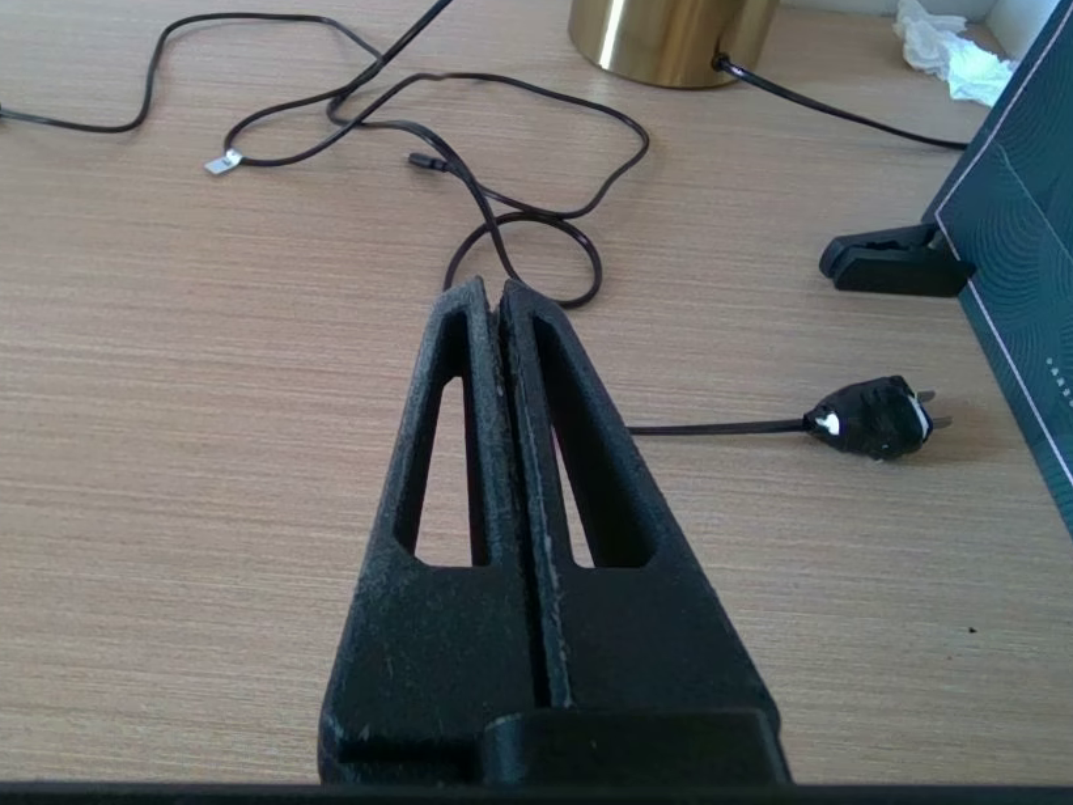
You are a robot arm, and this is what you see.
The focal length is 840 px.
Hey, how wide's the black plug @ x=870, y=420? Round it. 0.04m
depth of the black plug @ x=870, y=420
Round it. 0.32m
